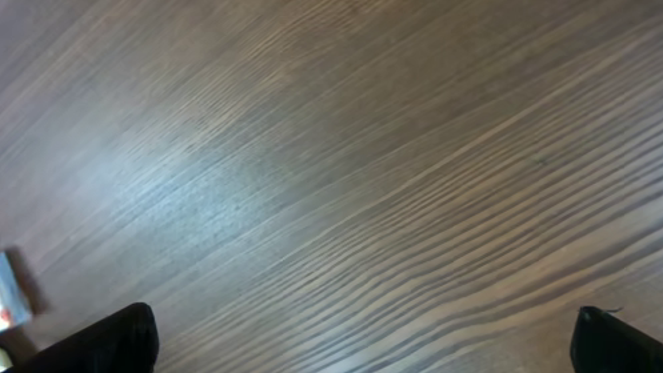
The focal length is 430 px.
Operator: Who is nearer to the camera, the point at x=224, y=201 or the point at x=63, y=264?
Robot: The point at x=224, y=201 is closest.
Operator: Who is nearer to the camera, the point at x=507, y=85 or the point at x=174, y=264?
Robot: The point at x=507, y=85 is closest.
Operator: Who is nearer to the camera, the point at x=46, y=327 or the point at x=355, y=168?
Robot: The point at x=355, y=168 is closest.
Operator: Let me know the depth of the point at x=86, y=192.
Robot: 16.5 inches or so.
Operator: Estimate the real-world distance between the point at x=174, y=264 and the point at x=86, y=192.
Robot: Approximately 4.2 inches.
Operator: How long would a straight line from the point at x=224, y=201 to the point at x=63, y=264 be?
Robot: It comes to 7.5 inches.
